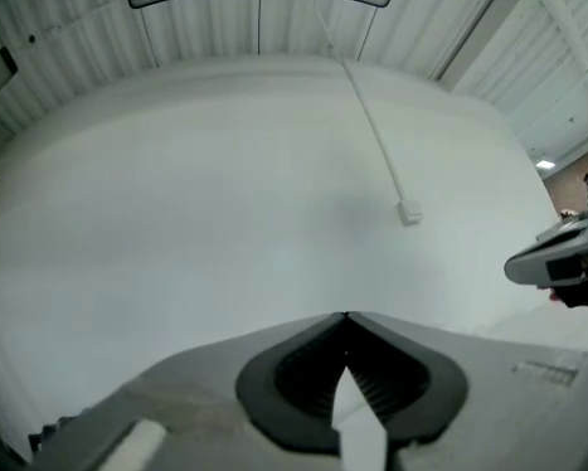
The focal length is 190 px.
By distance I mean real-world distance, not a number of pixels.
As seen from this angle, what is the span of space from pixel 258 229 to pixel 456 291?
799 mm

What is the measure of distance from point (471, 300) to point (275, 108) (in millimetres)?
1254

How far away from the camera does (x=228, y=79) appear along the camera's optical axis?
0.873 meters

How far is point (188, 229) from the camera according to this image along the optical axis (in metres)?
0.634

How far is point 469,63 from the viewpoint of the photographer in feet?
2.311

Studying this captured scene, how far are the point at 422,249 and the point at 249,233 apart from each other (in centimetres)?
64.1

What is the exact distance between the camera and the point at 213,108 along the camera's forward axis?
0.799m

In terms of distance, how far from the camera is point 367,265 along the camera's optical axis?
24.13 inches

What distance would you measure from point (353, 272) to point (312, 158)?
1.557 ft

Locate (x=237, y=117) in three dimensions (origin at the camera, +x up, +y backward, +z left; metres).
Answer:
(0.526, -0.783, 0.281)

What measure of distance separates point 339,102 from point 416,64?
101.7 cm

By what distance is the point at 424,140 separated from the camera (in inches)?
31.77

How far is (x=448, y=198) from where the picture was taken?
704 mm

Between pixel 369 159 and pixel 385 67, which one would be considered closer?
pixel 369 159

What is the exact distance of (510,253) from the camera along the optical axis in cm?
62.4

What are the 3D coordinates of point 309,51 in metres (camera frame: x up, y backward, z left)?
(1.291, -0.987, -0.035)

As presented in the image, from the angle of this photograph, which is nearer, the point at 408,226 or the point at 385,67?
the point at 408,226

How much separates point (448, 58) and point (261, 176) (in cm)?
184.5

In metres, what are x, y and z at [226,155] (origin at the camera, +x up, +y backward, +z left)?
(0.310, -0.722, 0.281)

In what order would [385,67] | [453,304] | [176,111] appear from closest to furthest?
[453,304], [176,111], [385,67]

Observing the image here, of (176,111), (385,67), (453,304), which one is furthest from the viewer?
(385,67)

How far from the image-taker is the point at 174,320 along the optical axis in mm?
553

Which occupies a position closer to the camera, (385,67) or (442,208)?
(442,208)
